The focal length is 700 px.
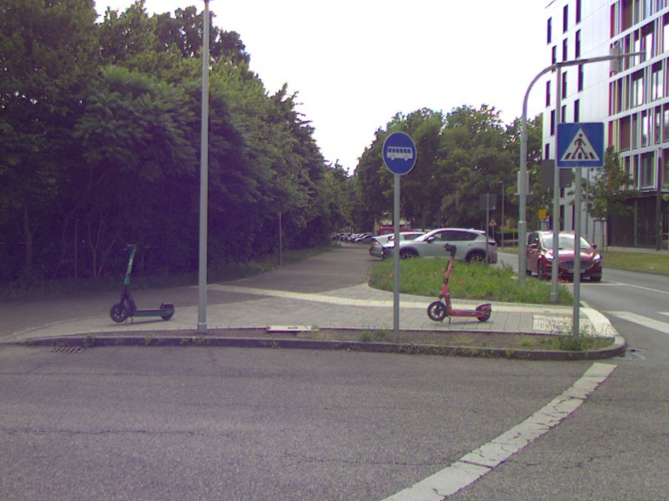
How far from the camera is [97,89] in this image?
574 inches

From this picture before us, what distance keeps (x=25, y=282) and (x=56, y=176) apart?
152 inches

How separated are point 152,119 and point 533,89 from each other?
378 inches

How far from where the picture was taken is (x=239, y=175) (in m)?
18.2

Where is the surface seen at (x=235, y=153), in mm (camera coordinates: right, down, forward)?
(-2551, -2411, 17893)

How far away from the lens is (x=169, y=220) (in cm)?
1892

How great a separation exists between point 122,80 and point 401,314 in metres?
7.88

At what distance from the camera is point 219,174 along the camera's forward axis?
1761 centimetres

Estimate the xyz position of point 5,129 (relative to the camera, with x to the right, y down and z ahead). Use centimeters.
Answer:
(-749, -267, 1494)

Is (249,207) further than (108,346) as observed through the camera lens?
Yes

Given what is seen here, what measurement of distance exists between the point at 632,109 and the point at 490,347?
4949cm

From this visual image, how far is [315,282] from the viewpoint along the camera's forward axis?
1800 centimetres

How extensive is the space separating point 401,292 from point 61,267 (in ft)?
29.0

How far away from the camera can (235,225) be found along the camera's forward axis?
24.2 meters

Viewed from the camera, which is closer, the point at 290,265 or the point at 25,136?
the point at 25,136

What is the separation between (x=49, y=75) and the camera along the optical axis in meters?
14.4

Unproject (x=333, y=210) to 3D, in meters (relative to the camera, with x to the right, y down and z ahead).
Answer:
(-0.20, -2.65, 49.25)

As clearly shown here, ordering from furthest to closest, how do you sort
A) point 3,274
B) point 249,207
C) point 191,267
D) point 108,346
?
point 249,207 > point 191,267 > point 3,274 > point 108,346

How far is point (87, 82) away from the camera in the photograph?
15.2 metres

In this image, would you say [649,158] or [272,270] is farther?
[649,158]

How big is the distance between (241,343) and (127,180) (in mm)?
7961

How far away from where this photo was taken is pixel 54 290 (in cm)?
1510

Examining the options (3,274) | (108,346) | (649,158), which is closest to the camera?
(108,346)
